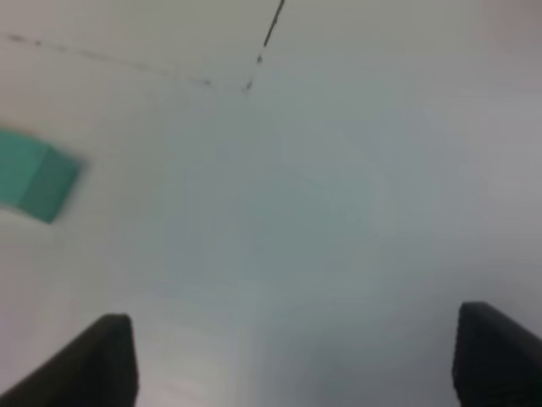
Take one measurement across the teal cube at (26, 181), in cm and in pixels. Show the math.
Physical size ≈ 4.0 cm
Endpoints: (15, 209), (43, 142)
Size in the image = √((43 − 15)² + (209 − 142)²) = 73 px
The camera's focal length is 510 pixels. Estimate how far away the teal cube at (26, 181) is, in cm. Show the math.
Distance = focal length × physical size ÷ size in the image = 510 × 4.0 ÷ 73 = 27.9 cm
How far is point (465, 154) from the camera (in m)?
0.313
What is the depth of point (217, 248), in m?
0.297
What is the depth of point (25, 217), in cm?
30.7
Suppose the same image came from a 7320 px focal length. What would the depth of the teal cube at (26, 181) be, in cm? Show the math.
Distance = focal length × physical size ÷ size in the image = 7320 × 4.0 ÷ 73 = 401.1 cm
